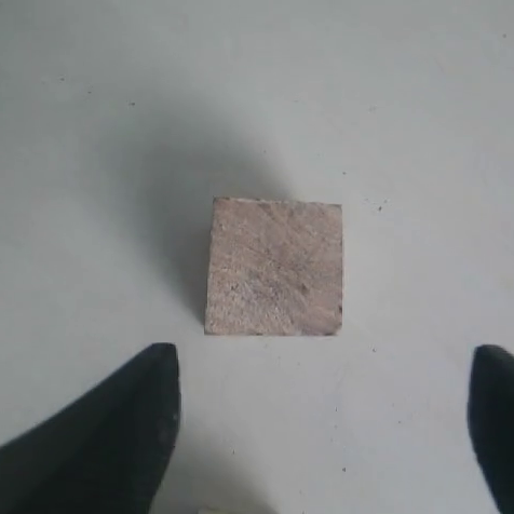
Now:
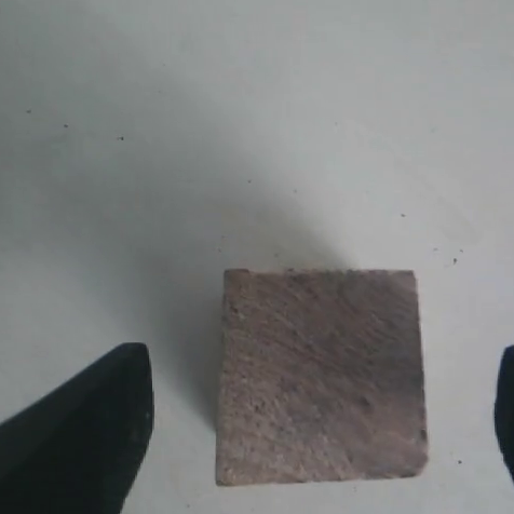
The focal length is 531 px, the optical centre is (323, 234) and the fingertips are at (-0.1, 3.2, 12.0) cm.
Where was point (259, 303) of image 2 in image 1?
[236, 221]
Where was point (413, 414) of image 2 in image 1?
[334, 296]
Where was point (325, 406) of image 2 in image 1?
[277, 289]
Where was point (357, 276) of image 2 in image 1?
[303, 206]
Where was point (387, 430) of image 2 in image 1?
[317, 305]
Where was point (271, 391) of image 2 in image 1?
[242, 277]
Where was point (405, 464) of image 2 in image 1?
[327, 327]
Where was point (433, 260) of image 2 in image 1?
[365, 207]
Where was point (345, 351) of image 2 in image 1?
[292, 254]
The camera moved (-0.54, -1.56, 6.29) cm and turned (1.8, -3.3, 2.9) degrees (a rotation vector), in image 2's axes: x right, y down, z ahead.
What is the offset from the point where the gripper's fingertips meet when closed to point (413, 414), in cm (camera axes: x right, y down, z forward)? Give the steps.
Match in image 1: (334, 296)
Lens distortion: small
Corrected for the turn = (334, 296) rotated by (-1.8, 3.3, -2.9) degrees = (368, 312)
Disparity in y = 312 - 414 = -102 px
Pixels from centre = 312 - 234 = 78 px
Depth = (focal length * move down - pixels from centre * move ahead) / disparity = (531 * (-1.56) - 78 * 6.29) / (-102) = (-828.36 - 490.62) / (-102) = -1318.98 / (-102) = 12.9 cm
Right of the camera = (x - centre x) * depth / focal length = (413 - 323) * 12.9 / 531 = 2.2 cm
Down from the camera = (y - centre y) * depth / focal length = (414 - 234) * 12.9 / 531 = 4.4 cm
From the fingertips = (right, down, depth) - fingertips = (2.2, 4.4, 12.9) - (-0.1, 3.2, 12.0) = (2.3, 1.2, 0.9) cm
Between the fingers? maybe
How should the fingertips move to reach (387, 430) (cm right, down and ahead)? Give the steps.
Match in image 1: (317, 305)
Lens distortion: small
Corrected for the turn = (317, 305) rotated by (-1.8, 3.3, -2.9) degrees = (352, 322)
Disparity in y = 322 - 430 = -108 px
Pixels from centre = 322 - 234 = 88 px
Depth = (focal length * move down - pixels from centre * move ahead) / disparity = (531 * (-1.56) - 88 * 6.29) / (-108) = (-828.36 - 553.52) / (-108) = -1381.88 / (-108) = 12.8 cm
Right of the camera = (x - centre x) * depth / focal length = (387 - 323) * 12.8 / 531 = 1.5 cm
Down from the camera = (y - centre y) * depth / focal length = (430 - 234) * 12.8 / 531 = 4.7 cm
From the fingertips = (right, down, depth) - fingertips = (1.5, 4.7, 12.8) - (-0.1, 3.2, 12.0) = (1.6, 1.5, 0.8) cm
Between the fingers? maybe
